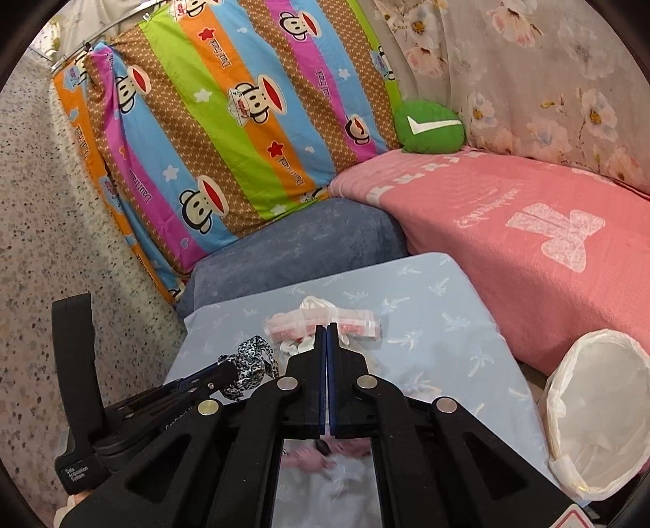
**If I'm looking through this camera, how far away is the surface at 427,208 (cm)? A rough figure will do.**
61 centimetres.

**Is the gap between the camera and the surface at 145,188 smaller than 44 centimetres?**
Nope.

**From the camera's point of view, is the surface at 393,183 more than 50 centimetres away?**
Yep.

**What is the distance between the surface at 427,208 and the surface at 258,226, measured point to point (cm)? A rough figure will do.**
68 centimetres.

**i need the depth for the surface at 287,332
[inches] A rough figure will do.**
13 inches.

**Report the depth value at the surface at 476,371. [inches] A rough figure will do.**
11 inches.

